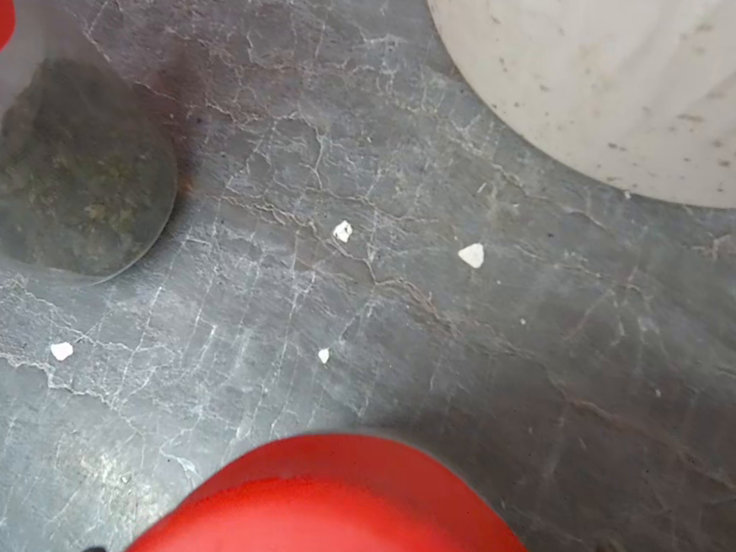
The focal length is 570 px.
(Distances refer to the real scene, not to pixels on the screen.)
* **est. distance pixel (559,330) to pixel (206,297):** 5.0 inches.
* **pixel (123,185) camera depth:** 7.1 inches.
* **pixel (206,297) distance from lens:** 8.4 inches.
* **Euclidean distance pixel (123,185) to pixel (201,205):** 1.7 inches.
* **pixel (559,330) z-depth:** 7.8 inches.
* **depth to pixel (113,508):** 7.9 inches.
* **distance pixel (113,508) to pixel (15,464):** 1.7 inches.
